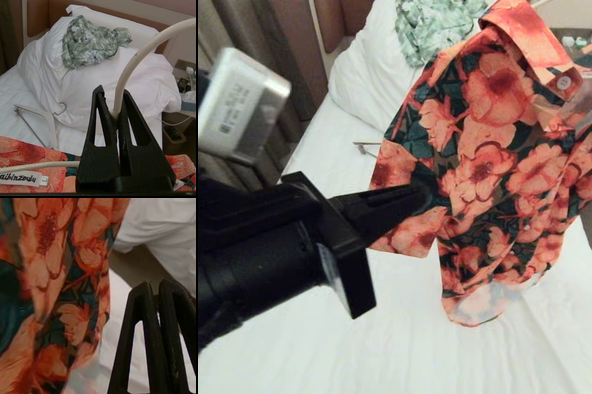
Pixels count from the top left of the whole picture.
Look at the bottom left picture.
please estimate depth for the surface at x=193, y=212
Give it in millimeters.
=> 1251
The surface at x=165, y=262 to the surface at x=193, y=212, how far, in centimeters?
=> 27.4
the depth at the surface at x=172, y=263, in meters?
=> 1.421
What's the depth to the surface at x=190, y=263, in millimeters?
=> 1251
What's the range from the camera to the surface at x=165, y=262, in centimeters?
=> 145.8
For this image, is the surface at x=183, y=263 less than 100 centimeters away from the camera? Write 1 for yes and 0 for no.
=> 0
